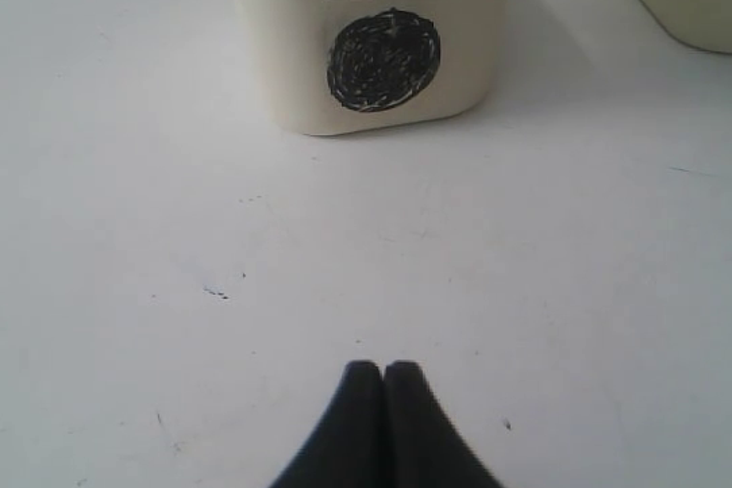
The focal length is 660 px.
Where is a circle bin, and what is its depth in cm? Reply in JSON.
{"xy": [373, 33], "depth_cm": 36.5}
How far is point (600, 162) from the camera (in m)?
0.390
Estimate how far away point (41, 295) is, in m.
0.324
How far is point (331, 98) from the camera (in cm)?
38.8
